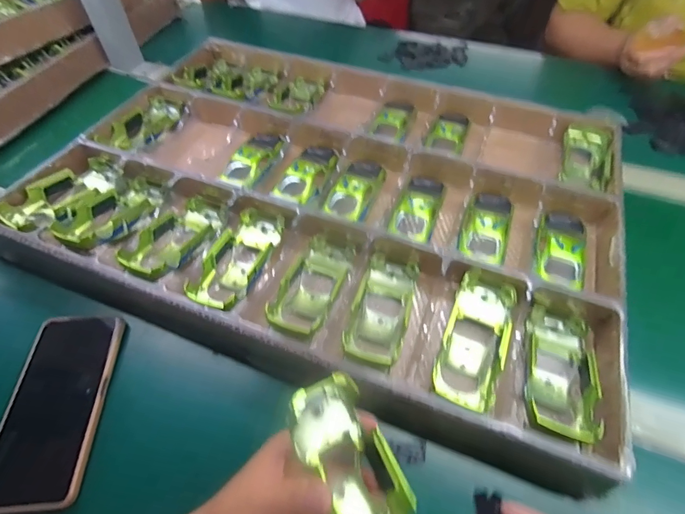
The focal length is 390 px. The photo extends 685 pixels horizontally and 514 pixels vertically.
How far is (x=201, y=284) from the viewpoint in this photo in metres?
0.395

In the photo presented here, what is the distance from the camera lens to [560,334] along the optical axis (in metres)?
0.384

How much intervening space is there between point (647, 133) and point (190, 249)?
0.674 metres

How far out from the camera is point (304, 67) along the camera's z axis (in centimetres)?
62.4

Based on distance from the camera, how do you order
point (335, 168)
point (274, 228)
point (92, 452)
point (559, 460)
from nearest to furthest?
1. point (559, 460)
2. point (92, 452)
3. point (274, 228)
4. point (335, 168)

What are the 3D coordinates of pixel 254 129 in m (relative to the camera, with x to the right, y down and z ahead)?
(-0.124, -0.180, 0.551)

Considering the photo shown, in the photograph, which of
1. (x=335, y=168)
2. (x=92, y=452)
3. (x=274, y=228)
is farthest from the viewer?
(x=335, y=168)

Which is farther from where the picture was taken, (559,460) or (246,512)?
(559,460)

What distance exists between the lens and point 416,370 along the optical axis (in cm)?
35.6

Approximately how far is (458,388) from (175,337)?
0.274 meters

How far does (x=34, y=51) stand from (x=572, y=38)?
1.020 m

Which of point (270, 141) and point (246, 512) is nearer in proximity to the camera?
point (246, 512)

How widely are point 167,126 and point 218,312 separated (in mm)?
337

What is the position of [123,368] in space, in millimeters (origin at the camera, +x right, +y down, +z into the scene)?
(-208, 106, 371)

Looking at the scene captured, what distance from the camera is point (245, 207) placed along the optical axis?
451 millimetres

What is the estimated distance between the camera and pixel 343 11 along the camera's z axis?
934 mm

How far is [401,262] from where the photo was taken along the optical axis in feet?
1.384

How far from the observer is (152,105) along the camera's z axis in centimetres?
57.9

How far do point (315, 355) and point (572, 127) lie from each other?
1.543 feet

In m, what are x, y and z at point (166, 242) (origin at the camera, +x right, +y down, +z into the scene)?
(-0.200, -0.017, 0.444)

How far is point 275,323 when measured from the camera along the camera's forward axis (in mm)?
363

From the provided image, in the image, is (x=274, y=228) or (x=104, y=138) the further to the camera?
(x=104, y=138)

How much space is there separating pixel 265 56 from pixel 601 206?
1.757ft
